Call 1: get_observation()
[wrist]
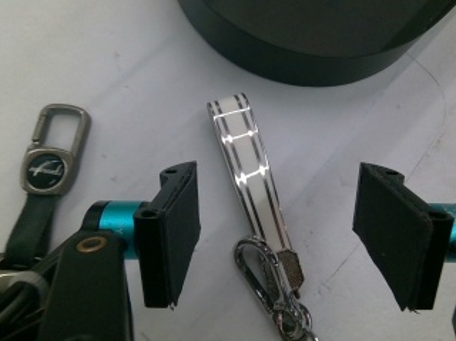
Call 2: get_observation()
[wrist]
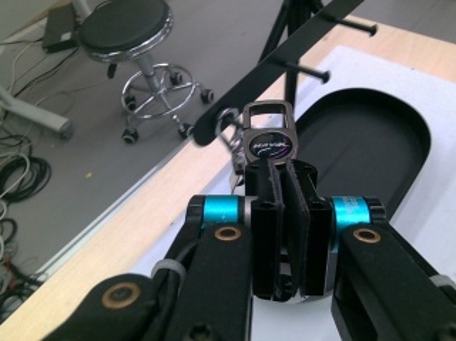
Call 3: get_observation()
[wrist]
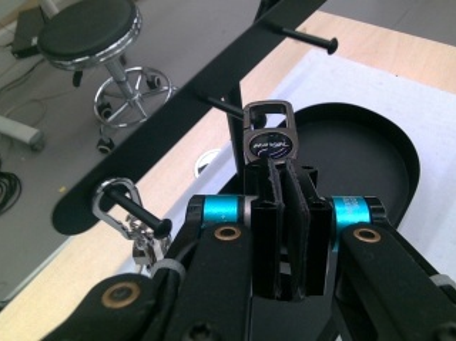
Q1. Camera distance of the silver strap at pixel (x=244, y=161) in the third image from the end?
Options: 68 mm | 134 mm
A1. 134 mm

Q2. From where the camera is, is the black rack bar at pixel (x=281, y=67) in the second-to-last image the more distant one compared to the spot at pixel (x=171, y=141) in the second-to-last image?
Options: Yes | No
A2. No

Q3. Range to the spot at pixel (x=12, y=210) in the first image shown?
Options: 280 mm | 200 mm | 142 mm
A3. 142 mm

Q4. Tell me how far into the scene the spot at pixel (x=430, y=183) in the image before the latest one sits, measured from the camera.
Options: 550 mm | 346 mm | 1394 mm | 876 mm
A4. 346 mm

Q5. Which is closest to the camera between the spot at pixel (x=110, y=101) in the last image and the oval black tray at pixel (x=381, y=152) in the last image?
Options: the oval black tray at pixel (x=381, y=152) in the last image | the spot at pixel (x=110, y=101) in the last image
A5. the oval black tray at pixel (x=381, y=152) in the last image

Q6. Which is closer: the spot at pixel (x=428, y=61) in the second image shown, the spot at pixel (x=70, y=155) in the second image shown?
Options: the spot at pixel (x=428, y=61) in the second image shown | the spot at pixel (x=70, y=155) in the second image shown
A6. the spot at pixel (x=428, y=61) in the second image shown

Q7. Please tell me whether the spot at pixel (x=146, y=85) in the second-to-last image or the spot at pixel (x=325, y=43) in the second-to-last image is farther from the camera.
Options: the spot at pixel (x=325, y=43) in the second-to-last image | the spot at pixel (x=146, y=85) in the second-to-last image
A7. the spot at pixel (x=146, y=85) in the second-to-last image

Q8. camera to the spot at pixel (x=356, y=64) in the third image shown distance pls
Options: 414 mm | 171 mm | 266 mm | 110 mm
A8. 414 mm

